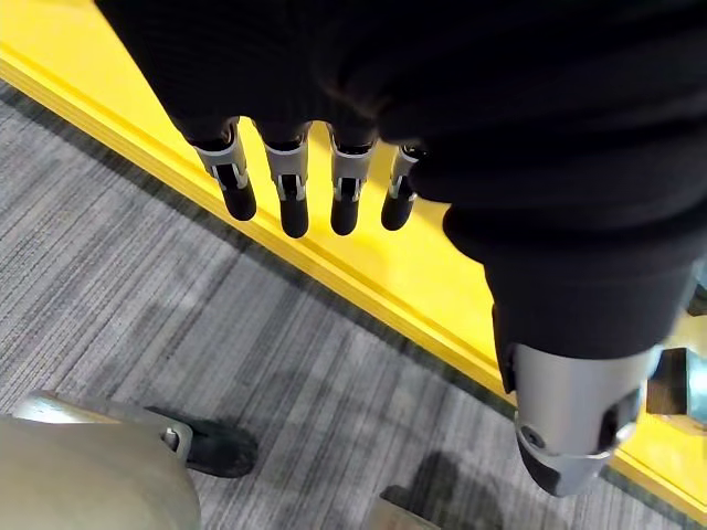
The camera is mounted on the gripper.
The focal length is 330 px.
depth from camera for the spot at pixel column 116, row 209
About 52.8 centimetres
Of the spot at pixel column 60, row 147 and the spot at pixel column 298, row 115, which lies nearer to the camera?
The spot at pixel column 298, row 115
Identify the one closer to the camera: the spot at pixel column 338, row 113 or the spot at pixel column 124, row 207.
The spot at pixel column 338, row 113
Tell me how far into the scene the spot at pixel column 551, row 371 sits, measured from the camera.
About 8.8 centimetres
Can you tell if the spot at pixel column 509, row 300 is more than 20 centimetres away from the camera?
Nope
